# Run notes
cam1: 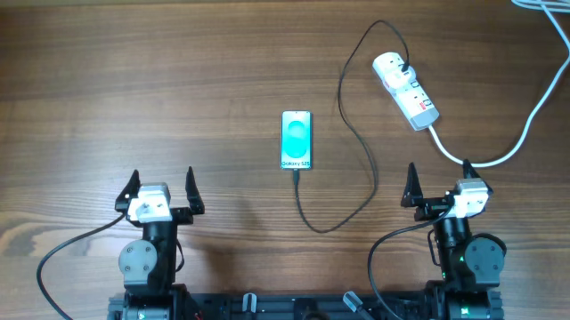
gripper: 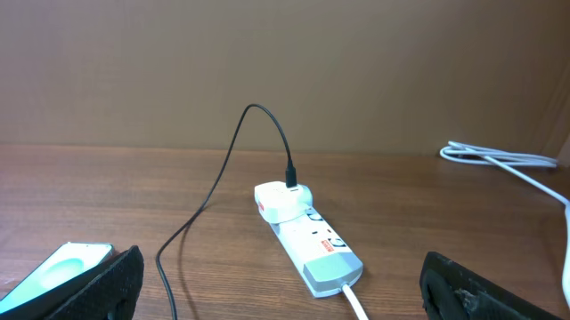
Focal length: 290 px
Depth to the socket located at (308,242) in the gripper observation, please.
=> 34.4 cm
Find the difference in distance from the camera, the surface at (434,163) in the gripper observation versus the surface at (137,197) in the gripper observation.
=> 12.3 cm
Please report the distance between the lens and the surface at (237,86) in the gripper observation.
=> 60.0 cm
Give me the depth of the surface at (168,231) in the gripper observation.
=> 39.8 cm
